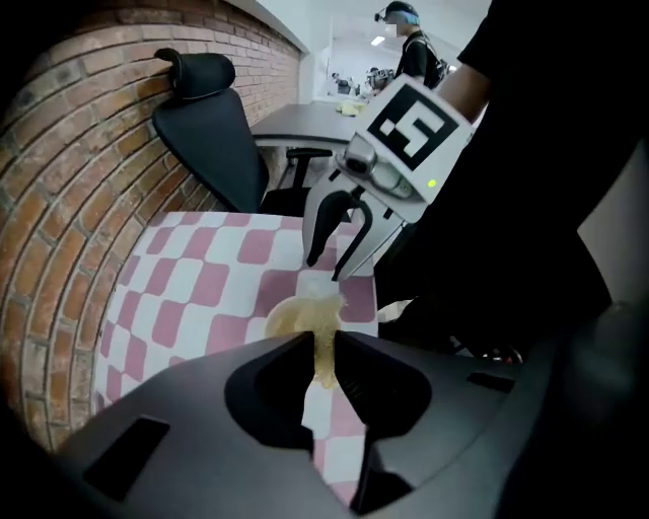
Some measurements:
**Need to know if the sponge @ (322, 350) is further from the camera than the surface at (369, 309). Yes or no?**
No

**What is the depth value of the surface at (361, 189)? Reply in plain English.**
Relative to the camera, the surface at (361, 189) sits at a depth of 15.2 cm.

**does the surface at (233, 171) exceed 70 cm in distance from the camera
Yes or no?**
No

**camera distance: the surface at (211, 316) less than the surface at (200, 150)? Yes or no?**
Yes

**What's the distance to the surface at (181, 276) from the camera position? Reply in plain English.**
The scene depth at the surface at (181, 276) is 24.4 cm.

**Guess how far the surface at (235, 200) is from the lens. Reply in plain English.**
The camera's distance to the surface at (235, 200) comes out to 43.6 cm.

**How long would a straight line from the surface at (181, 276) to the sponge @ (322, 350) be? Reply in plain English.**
Taking depth into account, the surface at (181, 276) and the sponge @ (322, 350) are 32.2 cm apart.

